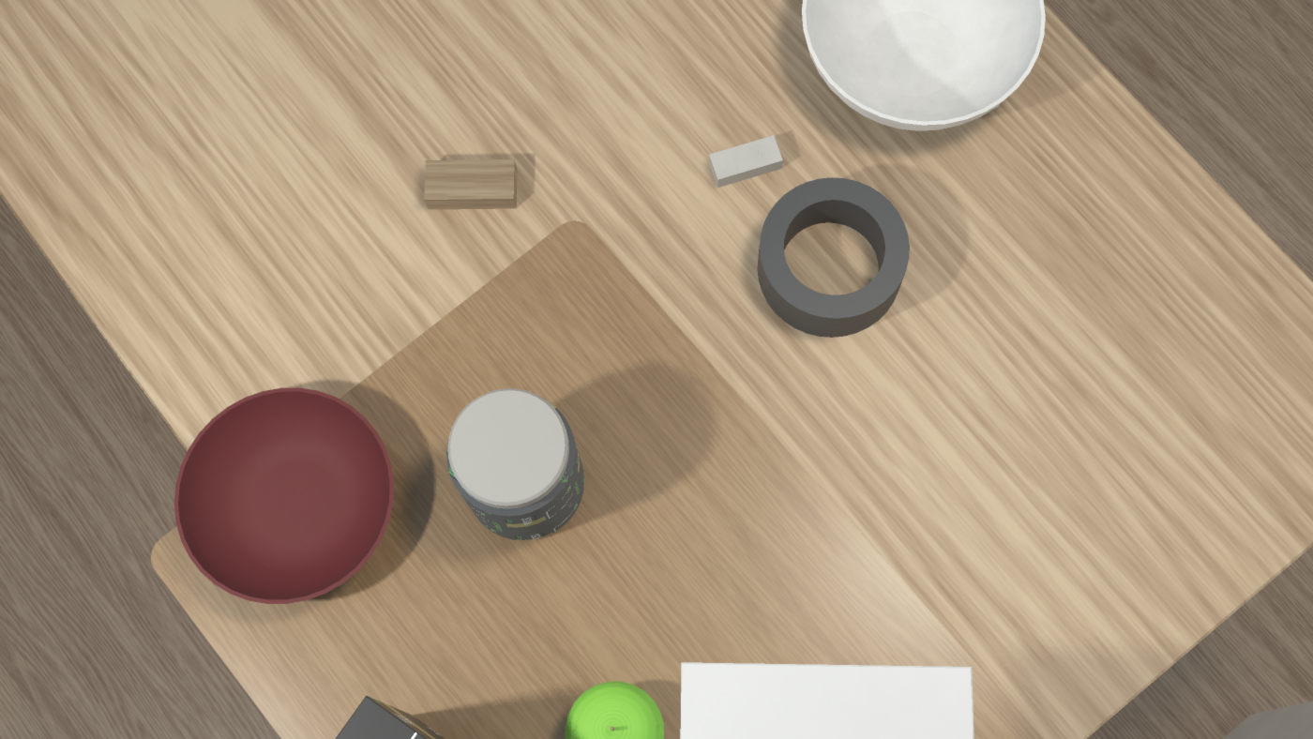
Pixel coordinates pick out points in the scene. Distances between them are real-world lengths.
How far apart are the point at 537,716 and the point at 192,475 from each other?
0.310 m

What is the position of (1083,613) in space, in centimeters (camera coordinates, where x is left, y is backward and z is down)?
(-31.2, -119.2, 17.8)

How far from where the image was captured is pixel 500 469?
1.106 m

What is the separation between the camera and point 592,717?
3.672 feet

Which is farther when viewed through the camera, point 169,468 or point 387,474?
point 169,468

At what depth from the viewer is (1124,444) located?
122.6cm

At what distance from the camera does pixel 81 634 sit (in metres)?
2.128

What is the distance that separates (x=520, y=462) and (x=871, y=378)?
0.297 metres

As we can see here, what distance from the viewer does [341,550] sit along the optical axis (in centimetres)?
120.8

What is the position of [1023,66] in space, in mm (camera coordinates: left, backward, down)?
(-282, -1256, -233)

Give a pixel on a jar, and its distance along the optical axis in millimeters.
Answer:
(516,463), 1107 millimeters

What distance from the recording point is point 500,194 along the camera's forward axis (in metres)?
1.271

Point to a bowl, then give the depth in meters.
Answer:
(283, 495), 1.227 meters

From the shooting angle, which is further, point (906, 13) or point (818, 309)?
point (906, 13)

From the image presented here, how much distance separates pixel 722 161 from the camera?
127.9cm

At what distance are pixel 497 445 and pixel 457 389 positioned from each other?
0.496ft

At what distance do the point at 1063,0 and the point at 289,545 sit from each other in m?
1.563

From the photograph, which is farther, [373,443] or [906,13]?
[906,13]

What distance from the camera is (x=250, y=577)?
1195 mm
